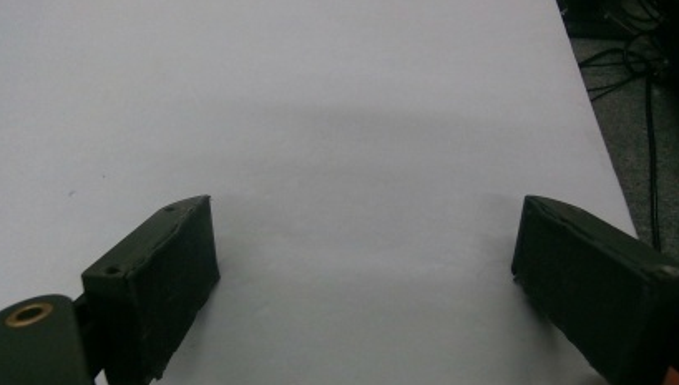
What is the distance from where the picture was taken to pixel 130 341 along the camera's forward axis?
6.1 cm

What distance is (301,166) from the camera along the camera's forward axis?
0.118 metres

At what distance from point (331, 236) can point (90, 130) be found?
0.093 metres

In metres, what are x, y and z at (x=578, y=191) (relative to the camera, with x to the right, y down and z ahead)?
(0.067, 0.000, 0.101)

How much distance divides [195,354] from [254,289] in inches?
0.85

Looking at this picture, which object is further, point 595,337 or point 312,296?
point 312,296

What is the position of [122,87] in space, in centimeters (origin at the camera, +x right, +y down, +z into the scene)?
(-8.1, -4.0, 13.3)

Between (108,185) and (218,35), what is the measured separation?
74 mm

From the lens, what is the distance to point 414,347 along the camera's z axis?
9.4cm

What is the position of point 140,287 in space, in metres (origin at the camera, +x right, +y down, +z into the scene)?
(-0.034, 0.016, 0.061)

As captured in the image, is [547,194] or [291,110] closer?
[547,194]

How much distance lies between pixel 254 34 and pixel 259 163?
6.3cm

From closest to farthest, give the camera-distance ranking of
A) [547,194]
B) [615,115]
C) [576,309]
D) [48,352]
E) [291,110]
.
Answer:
[48,352] → [576,309] → [547,194] → [291,110] → [615,115]

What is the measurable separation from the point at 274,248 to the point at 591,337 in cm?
7.7

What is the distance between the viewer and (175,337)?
0.071m

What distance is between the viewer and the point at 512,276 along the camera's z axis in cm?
8.8

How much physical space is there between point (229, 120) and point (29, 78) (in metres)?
0.081

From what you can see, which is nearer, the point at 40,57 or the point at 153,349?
the point at 153,349

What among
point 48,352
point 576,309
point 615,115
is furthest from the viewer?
point 615,115

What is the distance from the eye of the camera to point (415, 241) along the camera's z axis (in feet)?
0.353

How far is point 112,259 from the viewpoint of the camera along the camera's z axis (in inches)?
2.45

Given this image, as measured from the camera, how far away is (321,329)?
0.313 ft

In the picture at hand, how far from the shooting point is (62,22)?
14.9 cm
